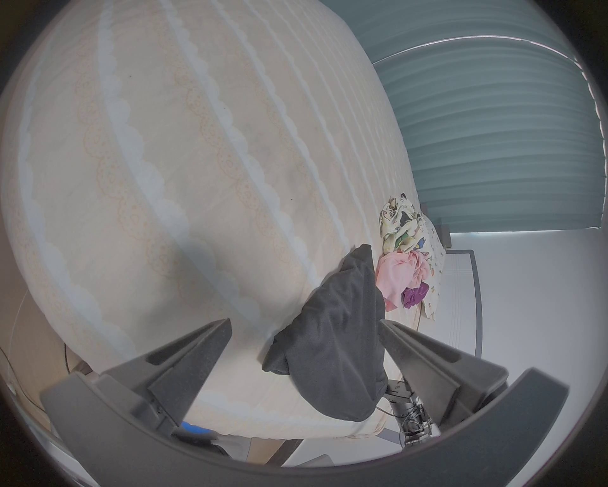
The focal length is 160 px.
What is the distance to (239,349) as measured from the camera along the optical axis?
11.4cm

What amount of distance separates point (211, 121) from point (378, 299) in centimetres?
30.4

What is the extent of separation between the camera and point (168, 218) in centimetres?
8.3

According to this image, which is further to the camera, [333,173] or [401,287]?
[401,287]

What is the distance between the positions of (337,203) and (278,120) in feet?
0.414

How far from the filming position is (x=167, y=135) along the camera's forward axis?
7.7cm

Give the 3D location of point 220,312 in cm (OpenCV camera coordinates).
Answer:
(-5.9, 4.9, 10.6)

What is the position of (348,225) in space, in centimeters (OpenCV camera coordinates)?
(6.8, -2.7, 24.0)

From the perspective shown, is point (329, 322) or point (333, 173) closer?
point (329, 322)

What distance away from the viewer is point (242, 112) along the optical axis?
118mm

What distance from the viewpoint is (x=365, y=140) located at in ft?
1.058

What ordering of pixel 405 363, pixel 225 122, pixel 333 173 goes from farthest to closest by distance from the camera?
pixel 333 173 → pixel 225 122 → pixel 405 363

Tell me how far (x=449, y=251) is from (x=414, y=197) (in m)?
0.740

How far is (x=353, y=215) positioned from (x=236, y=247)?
19.2cm

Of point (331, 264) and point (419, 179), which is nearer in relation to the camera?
point (331, 264)

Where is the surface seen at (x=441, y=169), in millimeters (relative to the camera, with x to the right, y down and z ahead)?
(1214, -646, 1095)

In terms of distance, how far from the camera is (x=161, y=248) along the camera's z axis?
0.080 metres

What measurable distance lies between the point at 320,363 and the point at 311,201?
17.7cm

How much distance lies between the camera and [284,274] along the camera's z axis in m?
0.150

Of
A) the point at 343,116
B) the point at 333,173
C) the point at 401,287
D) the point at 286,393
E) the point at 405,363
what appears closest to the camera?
the point at 405,363

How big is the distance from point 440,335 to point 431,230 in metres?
0.727

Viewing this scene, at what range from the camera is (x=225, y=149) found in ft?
0.359

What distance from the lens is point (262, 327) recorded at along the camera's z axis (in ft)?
0.428
